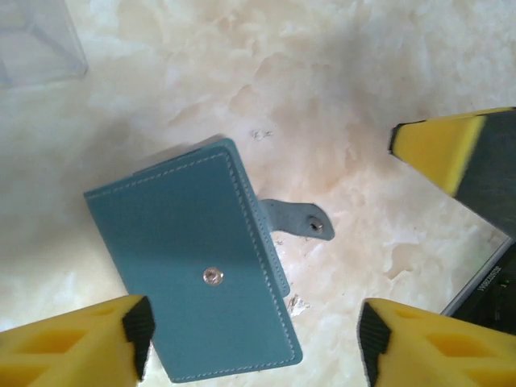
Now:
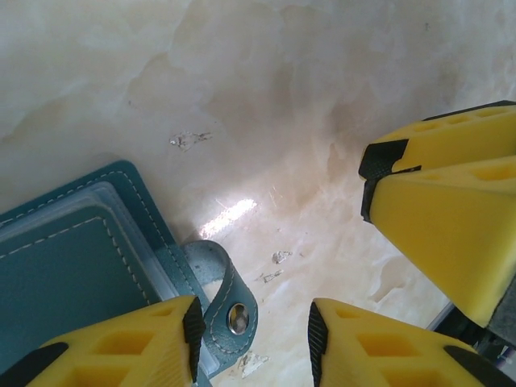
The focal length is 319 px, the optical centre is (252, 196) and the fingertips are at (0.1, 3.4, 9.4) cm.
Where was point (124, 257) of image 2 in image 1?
[236, 183]
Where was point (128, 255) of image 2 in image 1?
[238, 182]
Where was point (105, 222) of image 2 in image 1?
[227, 157]
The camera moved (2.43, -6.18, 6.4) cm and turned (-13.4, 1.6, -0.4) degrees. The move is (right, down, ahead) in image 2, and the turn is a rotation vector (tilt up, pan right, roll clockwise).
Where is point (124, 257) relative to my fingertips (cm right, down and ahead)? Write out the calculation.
Match in image 1: (236, 183)
Lens distortion: small
With the camera's turn undone = (236, 183) rotated by (13.4, -1.6, 0.4) degrees = (227, 106)
Parallax in y = 106 − 257 = -151 px
Pixels from centre = 106 − 196 = -90 px
Depth = (focal length × move down − pixels from centre × move ahead) ÷ parallax = (319 × (-6.18) − (-90) × 6.4) ÷ (-151) = (-1971.42 − (-576)) ÷ (-151) = -1395.42 ÷ (-151) = 9.2 cm
Right of the camera = (x − centre x) × depth ÷ focal length = (124 − 252) × 9.2 ÷ 319 = -3.7 cm
Down from the camera = (y − centre y) × depth ÷ focal length = (257 − 196) × 9.2 ÷ 319 = 1.8 cm
From the fingertips = (right, down, depth) − fingertips = (-3.7, 1.8, 9.2) − (0.1, 3.4, 9.4) = (-3.8, -1.6, -0.2) cm
Would the fingertips close on that exact spot? maybe
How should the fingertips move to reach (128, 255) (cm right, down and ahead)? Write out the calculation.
Match in image 1: (238, 182)
Lens distortion: small
With the camera's turn undone = (238, 182) rotated by (13.4, -1.6, 0.4) degrees = (229, 105)
Parallax in y = 105 − 255 = -150 px
Pixels from centre = 105 − 196 = -91 px
Depth = (focal length × move down − pixels from centre × move ahead) ÷ parallax = (319 × (-6.18) − (-91) × 6.4) ÷ (-150) = (-1971.42 − (-582.4)) ÷ (-150) = -1389.02 ÷ (-150) = 9.3 cm
Right of the camera = (x − centre x) × depth ÷ focal length = (128 − 252) × 9.3 ÷ 319 = -3.6 cm
Down from the camera = (y − centre y) × depth ÷ focal length = (255 − 196) × 9.3 ÷ 319 = 1.7 cm
From the fingertips = (right, down, depth) − fingertips = (-3.6, 1.7, 9.3) − (0.1, 3.4, 9.4) = (-3.7, -1.7, -0.1) cm
Would the fingertips close on that exact spot? maybe
